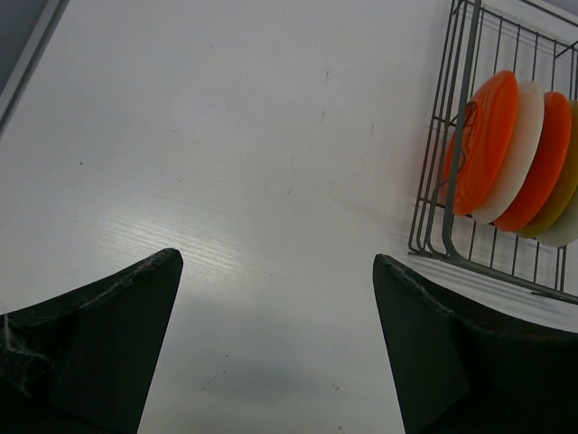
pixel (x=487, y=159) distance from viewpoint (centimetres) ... 32.1
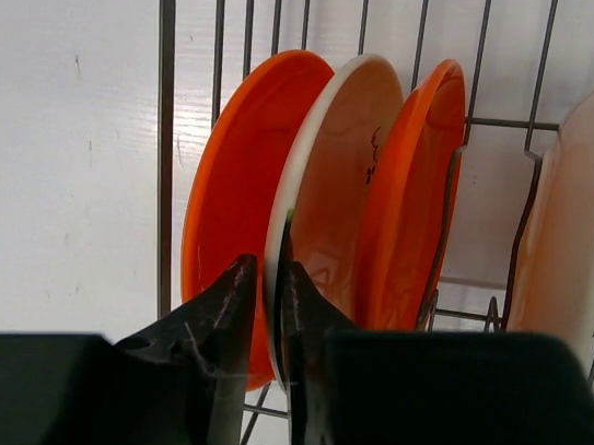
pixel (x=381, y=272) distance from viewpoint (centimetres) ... 12.5
